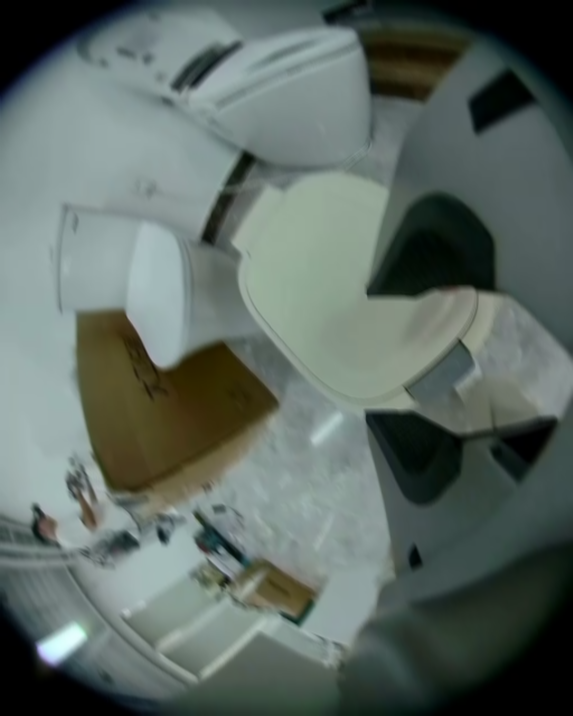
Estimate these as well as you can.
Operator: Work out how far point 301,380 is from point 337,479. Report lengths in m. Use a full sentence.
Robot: Point 301,380 and point 337,479 sit about 0.476 m from each other.
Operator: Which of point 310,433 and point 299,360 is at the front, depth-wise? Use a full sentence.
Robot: In this photo, of point 310,433 and point 299,360, the one closer to the camera is point 299,360.
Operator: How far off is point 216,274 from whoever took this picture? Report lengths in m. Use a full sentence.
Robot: Point 216,274 lies at roughly 0.367 m from the camera.
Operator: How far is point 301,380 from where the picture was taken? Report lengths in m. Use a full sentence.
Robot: In this image, the depth of point 301,380 is roughly 0.660 m.
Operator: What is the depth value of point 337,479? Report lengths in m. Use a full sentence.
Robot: Seen from the camera, point 337,479 lies at a depth of 0.637 m.
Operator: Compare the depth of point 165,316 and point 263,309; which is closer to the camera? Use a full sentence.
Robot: Depth-wise, of point 165,316 and point 263,309, the nearer is point 263,309.
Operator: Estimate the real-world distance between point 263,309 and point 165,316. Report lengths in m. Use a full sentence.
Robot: The estimated distance from point 165,316 to point 263,309 is 0.278 m.
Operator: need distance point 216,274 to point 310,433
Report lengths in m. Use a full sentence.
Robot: The straight-line distance between point 216,274 and point 310,433 is 0.661 m.
